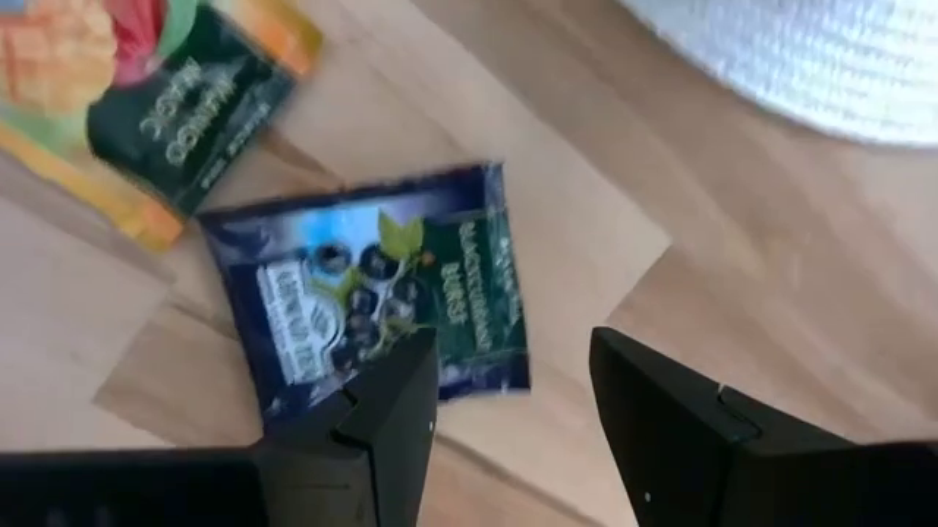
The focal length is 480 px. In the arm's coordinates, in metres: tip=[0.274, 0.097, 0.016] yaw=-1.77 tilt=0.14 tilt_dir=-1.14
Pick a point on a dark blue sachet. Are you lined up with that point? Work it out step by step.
Dark blue sachet: at (383, 299)
Going straight down, the gripper lands at: (500, 299)
Gap right in the picture ≈ -0.034 m
Gap up in the picture ≈ 0.001 m
Picture right, in the arm's axes = (cos(yaw), sin(yaw)) = (cos(-1.77), sin(-1.77)) = (-0.198, -0.980)
Picture up, in the arm's axes = (-sin(yaw), cos(yaw)) = (0.980, -0.198)
Move = gap right × picture right + gap up × picture up = -0.034 × (-0.198, -0.980) + 0.001 × (0.980, -0.198) = (0.008, 0.033) m
Goal = tip + move = (0.274, 0.097) + (0.008, 0.033) = (0.282, 0.130) m
Distance to move = √(0.008² + 0.033²) = 0.034 m
Lined up (within 0.02 m)? 0.034 ≥ 0.02, so no
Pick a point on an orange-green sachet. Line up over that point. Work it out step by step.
Orange-green sachet: at (160, 101)
Going straight down, the gripper lands at: (500, 299)
Gap right in the picture ≈ -0.082 m
Gap up in the picture ≈ 0.054 m
Picture right, in the arm's axes = (cos(yaw), sin(yaw)) = (cos(-1.77), sin(-1.77)) = (-0.198, -0.980)
Picture up, in the arm's axes = (-sin(yaw), cos(yaw)) = (0.980, -0.198)
Move = gap right × picture right + gap up × picture up = -0.082 × (-0.198, -0.980) + 0.054 × (0.980, -0.198) = (0.069, 0.070) m
Goal = tip + move = (0.274, 0.097) + (0.069, 0.070) = (0.343, 0.167) m
Distance to move = √(0.069² + 0.070²) = 0.098 m
Lined up to begin with (within 0.02 m)? 0.098 ≥ 0.02, so no
